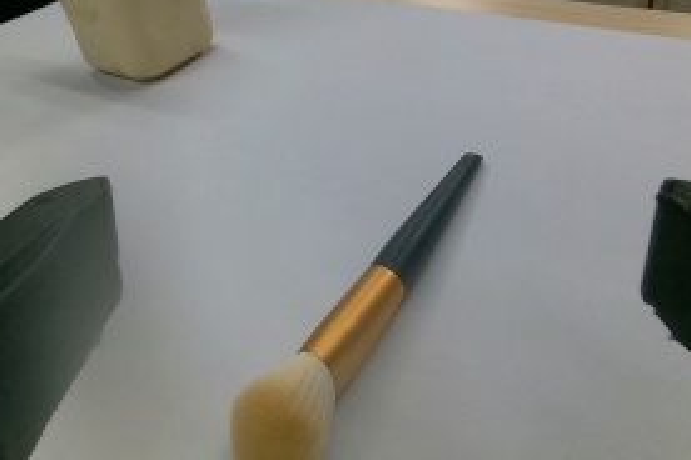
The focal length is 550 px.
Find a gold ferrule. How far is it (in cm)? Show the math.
Position in the image: (344, 341)
Endpoints: (334, 308), (376, 339)
Size in pixels = √((376 - 334)² + (339 - 308)²) = 52 px
Real size ≈ 1.8 cm
Depth = focal length · real size / size in pixels = 550 · 1.8 / 52 = 19.0 cm
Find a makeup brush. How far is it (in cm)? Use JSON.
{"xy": [284, 406], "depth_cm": 15.1}
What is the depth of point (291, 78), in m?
0.369
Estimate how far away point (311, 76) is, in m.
0.368
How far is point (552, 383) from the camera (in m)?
0.173
